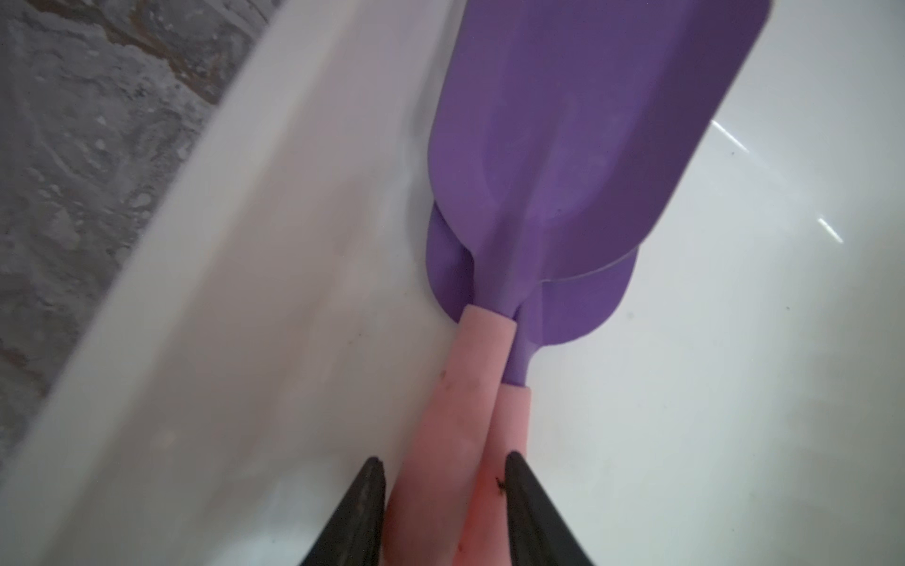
From the tips of the fingers, how far forward along the approach axis is the purple shovel seen at (582,93) (millimeters)? Roughly is fine. Answer in JSON. -> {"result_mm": 51}
Aligning with the purple shovel seen at (582,93). Lateral correction? Vertical correction (millimeters)? Roughly is fine. Answer in JSON. Use signs: + is right and down. -> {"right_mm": 43, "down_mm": -95}
